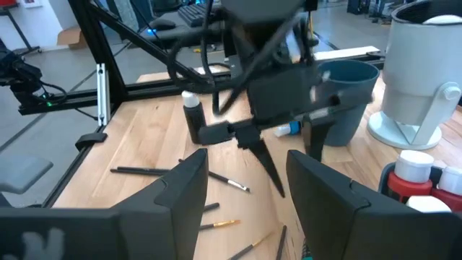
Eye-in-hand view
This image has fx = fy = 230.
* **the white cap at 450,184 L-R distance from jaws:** 7.1 in right
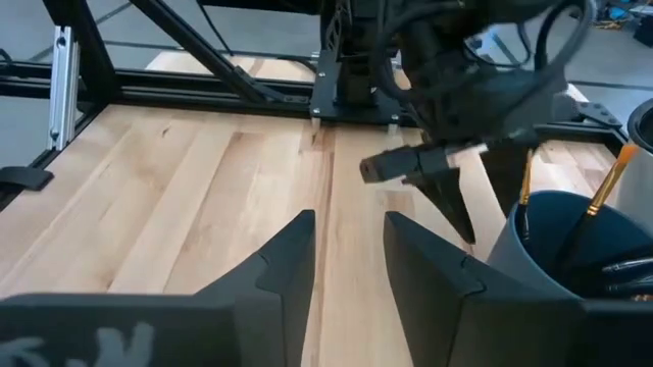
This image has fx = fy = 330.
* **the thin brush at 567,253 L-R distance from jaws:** 6.0 in right
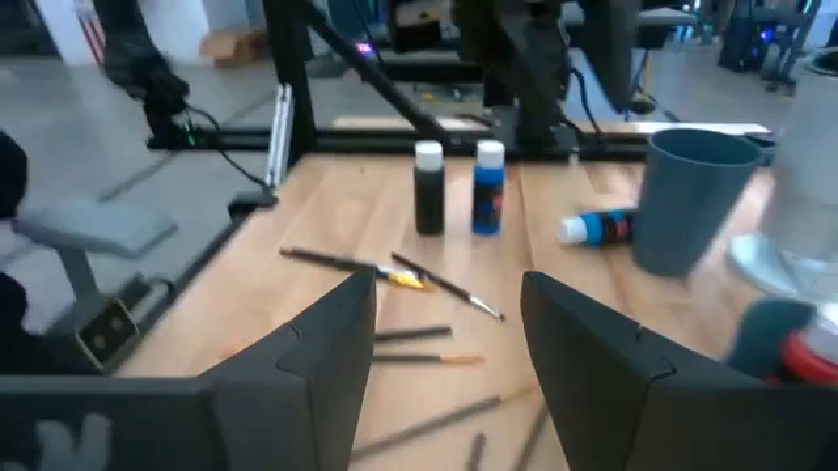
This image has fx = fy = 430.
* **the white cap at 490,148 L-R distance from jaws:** 2.5 in right
